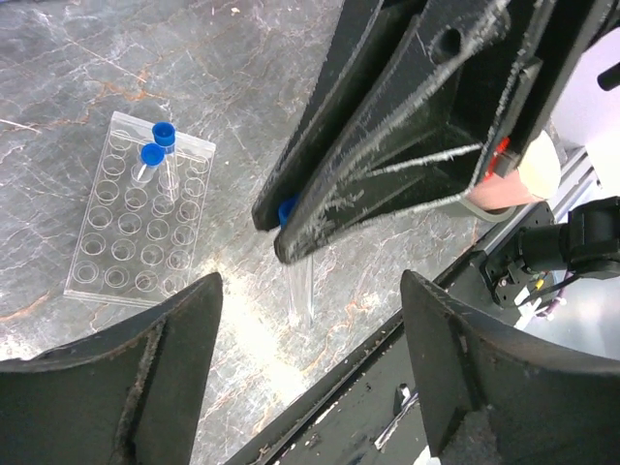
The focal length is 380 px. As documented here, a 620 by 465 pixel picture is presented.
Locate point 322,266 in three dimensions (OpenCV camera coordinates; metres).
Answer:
(0.007, 0.033, 0.376)

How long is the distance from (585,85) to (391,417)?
641 millimetres

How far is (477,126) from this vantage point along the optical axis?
0.427 ft

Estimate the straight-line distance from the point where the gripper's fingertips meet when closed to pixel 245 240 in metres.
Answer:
0.199

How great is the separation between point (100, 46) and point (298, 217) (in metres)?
0.282

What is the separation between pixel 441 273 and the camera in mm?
468

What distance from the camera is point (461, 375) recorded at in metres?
0.087

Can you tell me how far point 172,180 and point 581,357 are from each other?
0.302 m

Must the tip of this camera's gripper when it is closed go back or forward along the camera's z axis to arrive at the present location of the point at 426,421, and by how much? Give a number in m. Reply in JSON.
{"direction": "back", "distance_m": 0.033}

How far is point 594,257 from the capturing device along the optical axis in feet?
1.376

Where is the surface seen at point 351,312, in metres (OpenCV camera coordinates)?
(0.036, 0.080, 0.386)

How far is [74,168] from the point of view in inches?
10.96

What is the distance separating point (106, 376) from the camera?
67 mm

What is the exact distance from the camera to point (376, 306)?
403 mm

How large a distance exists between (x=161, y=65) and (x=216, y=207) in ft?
0.427

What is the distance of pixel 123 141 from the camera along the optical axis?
0.295 meters

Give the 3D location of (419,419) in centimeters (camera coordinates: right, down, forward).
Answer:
(11.3, 20.1, 40.6)

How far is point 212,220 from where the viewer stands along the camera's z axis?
32.6cm

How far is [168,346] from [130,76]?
289mm

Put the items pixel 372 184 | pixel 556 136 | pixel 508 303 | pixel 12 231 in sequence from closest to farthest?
pixel 372 184
pixel 12 231
pixel 508 303
pixel 556 136

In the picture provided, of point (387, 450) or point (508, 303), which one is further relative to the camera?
point (508, 303)

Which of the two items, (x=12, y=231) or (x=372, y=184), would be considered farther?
(x=12, y=231)

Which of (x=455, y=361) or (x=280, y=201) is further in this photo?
(x=280, y=201)

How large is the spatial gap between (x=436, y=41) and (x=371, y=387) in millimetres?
352

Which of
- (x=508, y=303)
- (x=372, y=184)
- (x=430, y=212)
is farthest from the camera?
(x=508, y=303)

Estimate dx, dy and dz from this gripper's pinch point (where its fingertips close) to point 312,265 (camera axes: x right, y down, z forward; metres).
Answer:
(-0.001, 0.012, 0.218)

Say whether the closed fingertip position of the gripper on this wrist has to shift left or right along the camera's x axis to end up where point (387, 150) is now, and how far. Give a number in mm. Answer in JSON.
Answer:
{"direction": "right", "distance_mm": 25}
